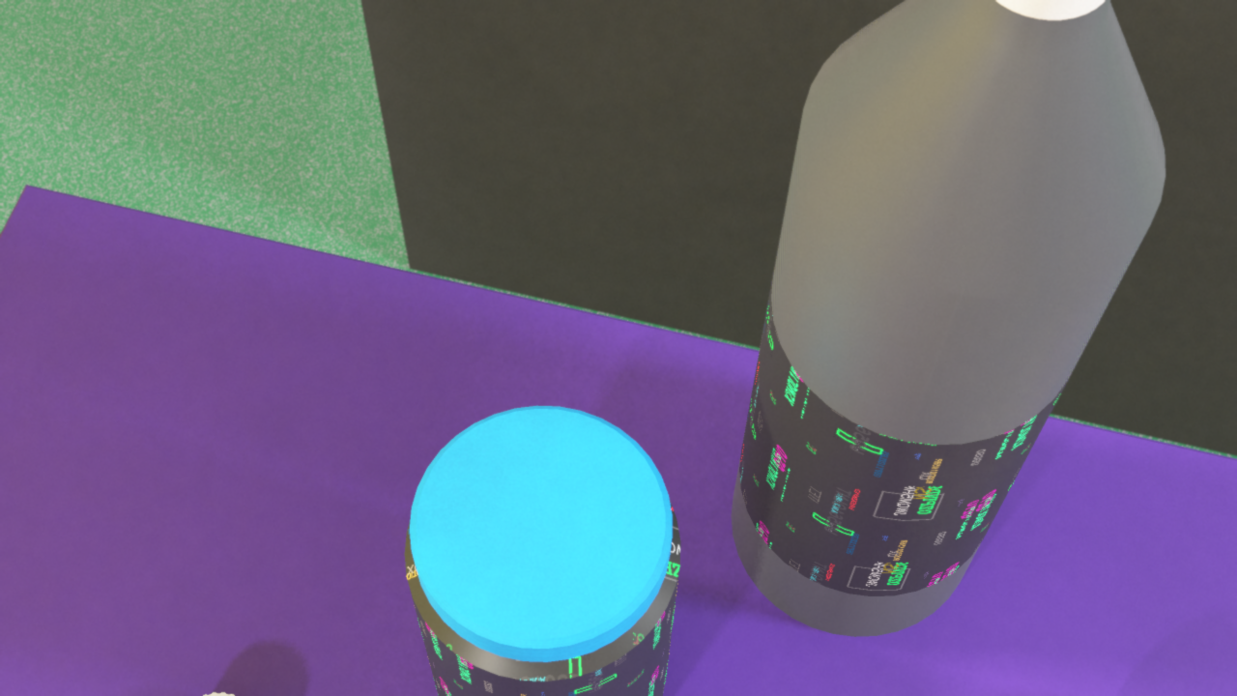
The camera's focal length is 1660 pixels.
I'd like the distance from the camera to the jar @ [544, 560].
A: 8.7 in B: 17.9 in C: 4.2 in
B

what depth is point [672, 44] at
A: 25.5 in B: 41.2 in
B

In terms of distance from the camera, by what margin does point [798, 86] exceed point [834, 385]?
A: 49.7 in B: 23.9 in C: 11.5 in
B

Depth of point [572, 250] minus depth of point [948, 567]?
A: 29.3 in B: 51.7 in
A

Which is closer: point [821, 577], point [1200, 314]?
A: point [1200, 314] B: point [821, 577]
B

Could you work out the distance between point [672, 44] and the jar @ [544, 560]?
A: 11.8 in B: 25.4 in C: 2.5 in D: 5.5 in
B

